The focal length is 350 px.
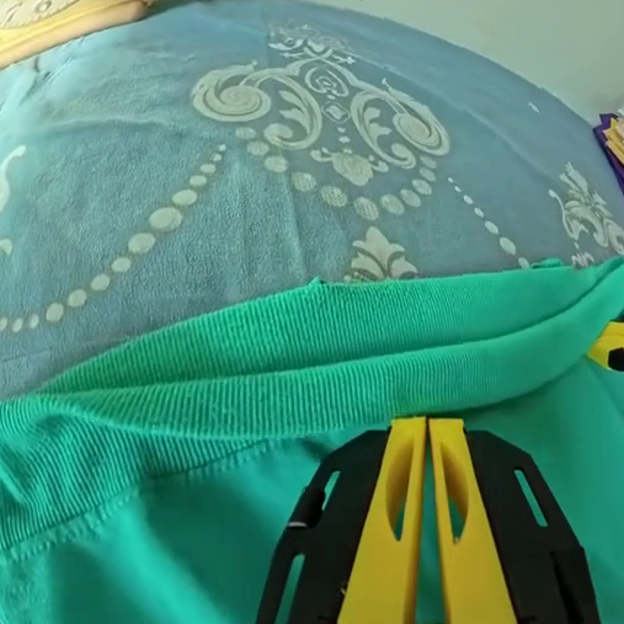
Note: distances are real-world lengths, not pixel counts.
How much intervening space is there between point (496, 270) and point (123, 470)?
0.319 m

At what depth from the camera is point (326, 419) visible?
0.169m

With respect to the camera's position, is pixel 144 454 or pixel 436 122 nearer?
pixel 144 454

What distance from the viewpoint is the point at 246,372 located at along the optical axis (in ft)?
0.612

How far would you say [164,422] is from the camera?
157 mm

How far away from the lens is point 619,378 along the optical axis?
25.2cm

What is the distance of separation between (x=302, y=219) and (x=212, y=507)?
0.201m

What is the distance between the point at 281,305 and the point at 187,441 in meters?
0.087

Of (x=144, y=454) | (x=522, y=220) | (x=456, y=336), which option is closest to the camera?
(x=144, y=454)

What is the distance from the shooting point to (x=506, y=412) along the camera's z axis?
0.658 feet

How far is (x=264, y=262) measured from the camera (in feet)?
0.798

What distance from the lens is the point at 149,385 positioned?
171 mm

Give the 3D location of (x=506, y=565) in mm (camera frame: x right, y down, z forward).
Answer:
(39, 52, 50)

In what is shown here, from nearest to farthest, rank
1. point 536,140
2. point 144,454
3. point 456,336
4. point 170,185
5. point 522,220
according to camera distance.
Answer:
1. point 144,454
2. point 456,336
3. point 170,185
4. point 522,220
5. point 536,140

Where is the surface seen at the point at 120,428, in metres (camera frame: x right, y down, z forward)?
(-0.093, 0.045, 0.150)

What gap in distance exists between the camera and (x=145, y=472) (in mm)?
149

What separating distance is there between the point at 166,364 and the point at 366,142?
272mm

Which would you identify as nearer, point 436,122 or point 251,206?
point 251,206

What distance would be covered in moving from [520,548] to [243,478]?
0.139 m

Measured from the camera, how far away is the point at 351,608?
2.00 inches

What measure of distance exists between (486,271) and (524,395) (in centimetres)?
12.7

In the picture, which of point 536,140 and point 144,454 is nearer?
point 144,454

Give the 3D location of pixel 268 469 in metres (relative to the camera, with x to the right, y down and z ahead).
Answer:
(-0.025, 0.076, 0.165)
